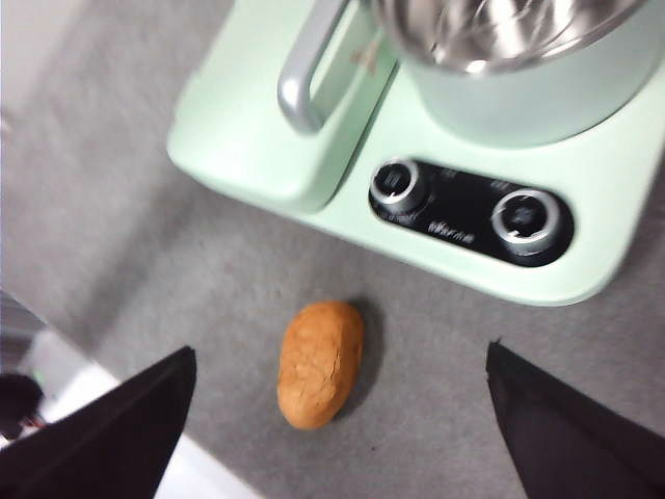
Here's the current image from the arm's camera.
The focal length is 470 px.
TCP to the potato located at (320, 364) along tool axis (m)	0.165
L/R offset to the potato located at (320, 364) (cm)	1.4 left
